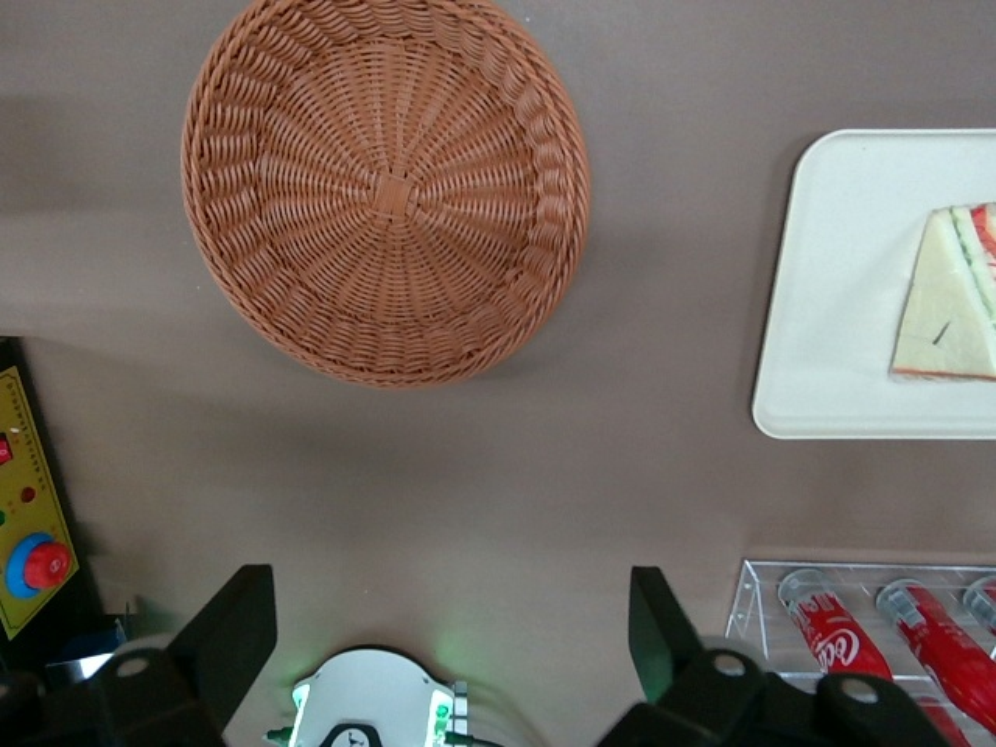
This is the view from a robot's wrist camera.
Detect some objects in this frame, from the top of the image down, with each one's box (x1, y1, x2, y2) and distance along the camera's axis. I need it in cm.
1. round wicker basket: [182, 0, 590, 388], 46.9 cm
2. white rectangular tray: [753, 129, 996, 439], 47.6 cm
3. sandwich wedge: [892, 204, 996, 380], 46.1 cm
4. yellow control box: [0, 367, 79, 640], 55.3 cm
5. red soda bottle: [778, 568, 892, 680], 54.7 cm
6. red soda bottle: [876, 579, 996, 733], 53.4 cm

